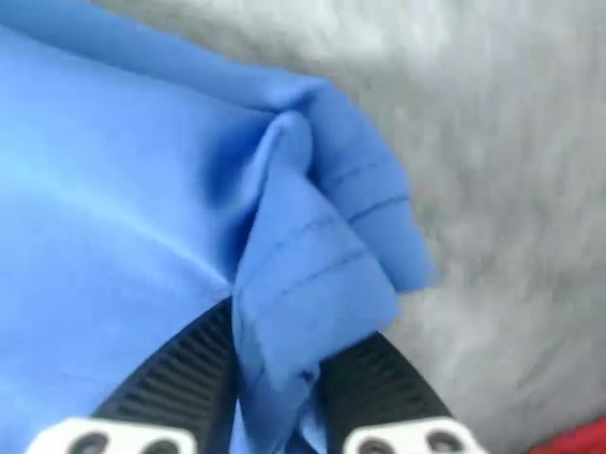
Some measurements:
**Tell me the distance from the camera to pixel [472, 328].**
12.8 centimeters

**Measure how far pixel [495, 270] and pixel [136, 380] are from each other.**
9.4 centimeters

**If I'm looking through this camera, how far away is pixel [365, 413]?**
8.3 centimeters

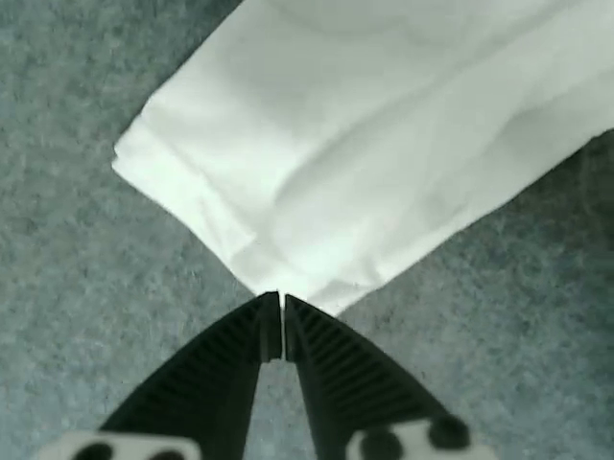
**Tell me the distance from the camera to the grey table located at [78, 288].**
23.3 centimeters

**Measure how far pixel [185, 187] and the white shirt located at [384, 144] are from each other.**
9.5 centimeters

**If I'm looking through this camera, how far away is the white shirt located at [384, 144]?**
19.1 centimeters

